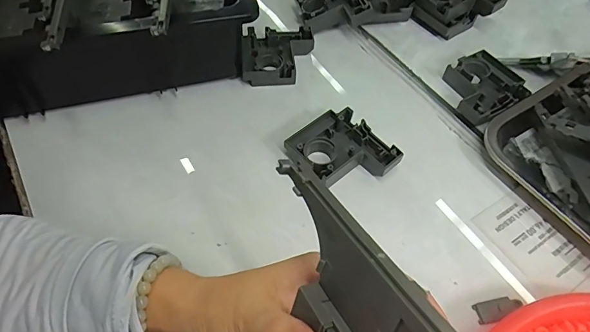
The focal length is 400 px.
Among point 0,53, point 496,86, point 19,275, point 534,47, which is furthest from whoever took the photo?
point 534,47

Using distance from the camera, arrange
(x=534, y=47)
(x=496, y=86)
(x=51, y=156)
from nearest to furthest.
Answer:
(x=51, y=156), (x=496, y=86), (x=534, y=47)

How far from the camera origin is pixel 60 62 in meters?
0.35

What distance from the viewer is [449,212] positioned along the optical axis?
362mm

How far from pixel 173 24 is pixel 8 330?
0.26 meters

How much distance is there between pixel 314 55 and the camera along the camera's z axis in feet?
1.54

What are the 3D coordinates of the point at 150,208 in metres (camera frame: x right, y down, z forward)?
(-0.128, 0.037, 0.355)

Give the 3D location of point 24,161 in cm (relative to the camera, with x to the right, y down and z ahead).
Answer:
(-25.5, -0.4, 38.1)

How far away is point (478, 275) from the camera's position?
32.7 centimetres

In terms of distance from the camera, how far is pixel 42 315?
0.24m

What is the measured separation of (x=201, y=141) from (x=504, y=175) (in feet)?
0.96

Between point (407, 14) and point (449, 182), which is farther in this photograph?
point (407, 14)

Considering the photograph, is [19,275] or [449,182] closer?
[19,275]

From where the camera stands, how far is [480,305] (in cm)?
31.2

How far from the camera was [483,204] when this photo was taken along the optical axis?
367mm

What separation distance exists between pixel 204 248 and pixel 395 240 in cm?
16.2

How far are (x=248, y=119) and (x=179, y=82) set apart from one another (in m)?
0.09

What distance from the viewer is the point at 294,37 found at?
1.534ft

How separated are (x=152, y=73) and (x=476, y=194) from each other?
0.34 metres

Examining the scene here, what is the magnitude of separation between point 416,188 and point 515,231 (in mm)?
91

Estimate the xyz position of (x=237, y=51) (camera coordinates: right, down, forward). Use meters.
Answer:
(-0.061, -0.121, 0.425)

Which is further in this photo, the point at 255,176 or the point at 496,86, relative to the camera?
the point at 496,86

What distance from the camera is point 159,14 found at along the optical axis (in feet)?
1.07
